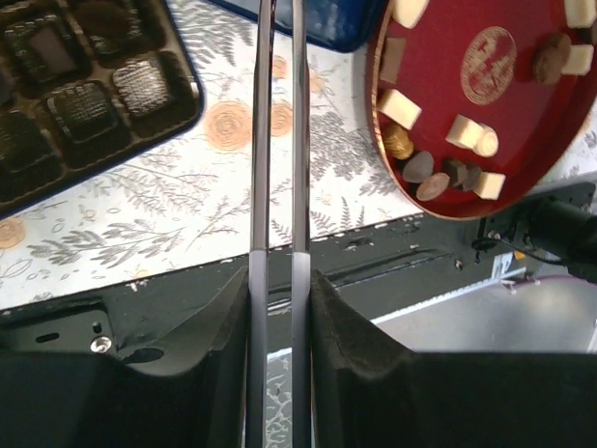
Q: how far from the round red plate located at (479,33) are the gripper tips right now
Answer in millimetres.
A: 348 millimetres
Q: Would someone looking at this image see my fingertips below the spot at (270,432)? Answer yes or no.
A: no
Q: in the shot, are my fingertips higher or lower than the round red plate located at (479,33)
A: lower
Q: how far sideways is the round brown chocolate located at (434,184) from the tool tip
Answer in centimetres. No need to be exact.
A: right: 15 centimetres
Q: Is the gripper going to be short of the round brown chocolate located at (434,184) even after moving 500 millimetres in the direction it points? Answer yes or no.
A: no
